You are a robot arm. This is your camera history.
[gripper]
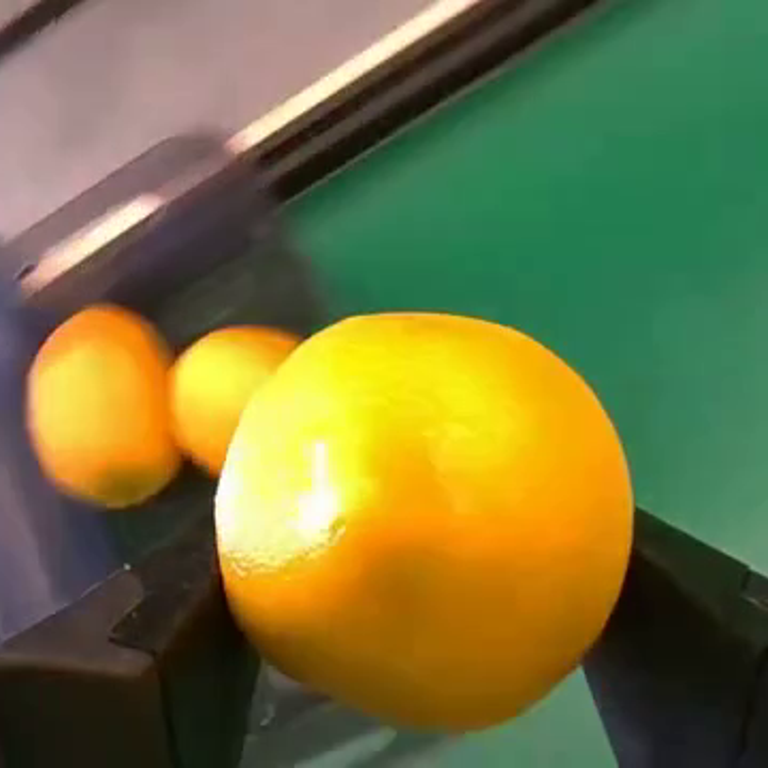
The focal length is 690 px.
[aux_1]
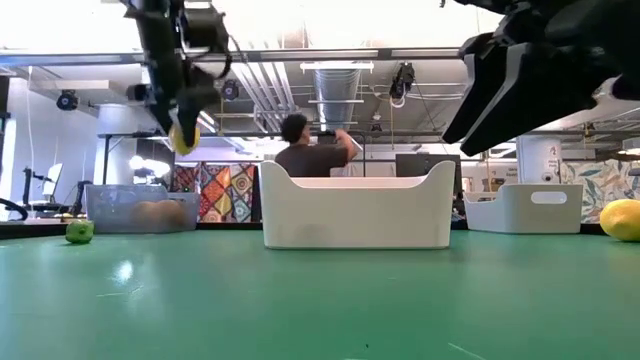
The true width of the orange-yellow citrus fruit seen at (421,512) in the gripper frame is 4.6 cm.
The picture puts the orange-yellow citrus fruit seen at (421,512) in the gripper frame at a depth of 6.7 cm.
